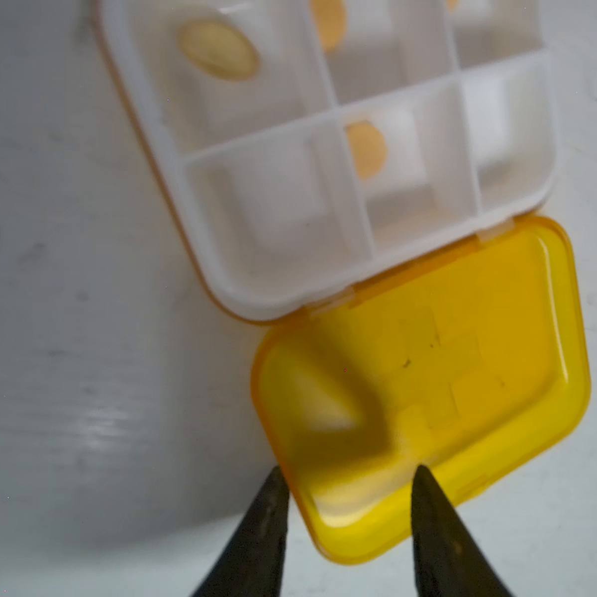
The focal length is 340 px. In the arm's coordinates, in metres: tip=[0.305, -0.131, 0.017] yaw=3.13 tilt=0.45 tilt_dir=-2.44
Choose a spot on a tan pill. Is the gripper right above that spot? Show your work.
Tan pill: pixel (216, 46)
Going straight down, the gripper lands at: (343, 470)
Offset right in the picture: about -0.028 m
Offset up in the picture: about 0.102 m
Picture right, in the arm's axes = (cos(yaw), sin(yaw)) = (cos(3.13), sin(3.13)) = (-1.000, 0.012)
Picture up, in the arm's axes = (-sin(yaw), cos(yaw)) = (-0.012, -1.000)
Move = offset right * picture right + offset up * picture up = -0.028 * (-1.000, 0.012) + 0.102 * (-0.012, -1.000) = (0.027, -0.102) m
Goal = tip + move = (0.305, -0.131) + (0.027, -0.102) = (0.332, -0.233) m
Distance to move = sqrt(0.027^2 + (-0.102)^2) = 0.106 m
Lined up (within 0.02 m)? 0.106 >= 0.02, so no
